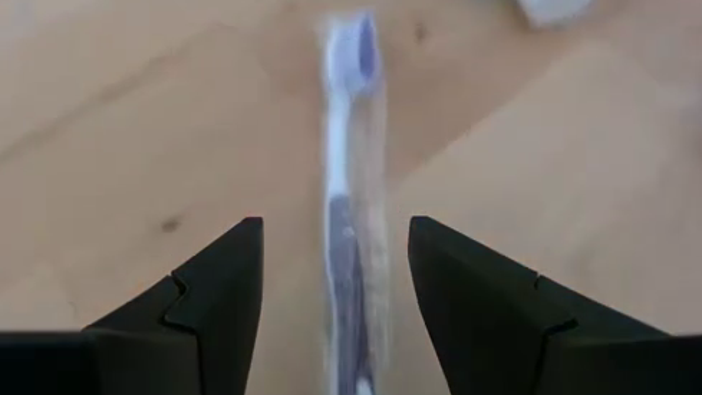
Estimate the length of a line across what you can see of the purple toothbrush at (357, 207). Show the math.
True span ≈ 1.8 cm
Edges: (323, 208), (383, 207)
Span in the image = sqrt((383 - 323)^2 + (208 - 207)^2) = 60 px
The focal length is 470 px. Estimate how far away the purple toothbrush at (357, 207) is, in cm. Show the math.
Depth = focal length * true span / span in the image = 470 * 1.8 / 60 = 14.1 cm
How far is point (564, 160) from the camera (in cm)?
14.1
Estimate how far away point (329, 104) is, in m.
0.156
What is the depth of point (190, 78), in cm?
16.5
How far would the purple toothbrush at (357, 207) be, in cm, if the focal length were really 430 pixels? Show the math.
Depth = focal length * true span / span in the image = 430 * 1.8 / 60 = 12.9 cm
